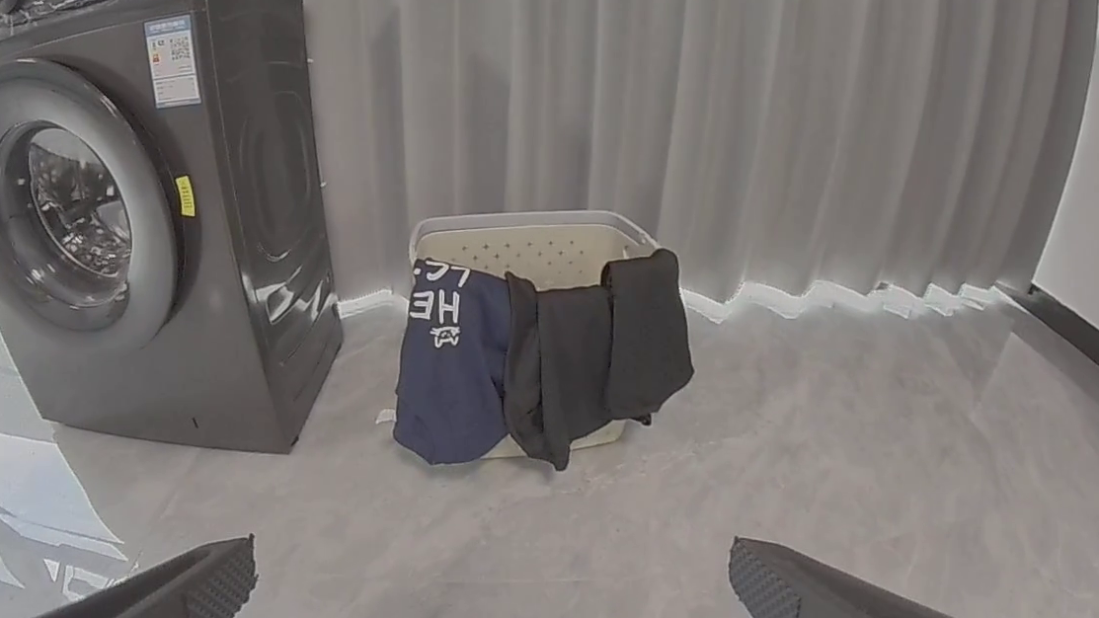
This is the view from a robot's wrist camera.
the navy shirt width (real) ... 141 mm
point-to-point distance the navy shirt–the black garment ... 207 mm
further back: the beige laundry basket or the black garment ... The beige laundry basket
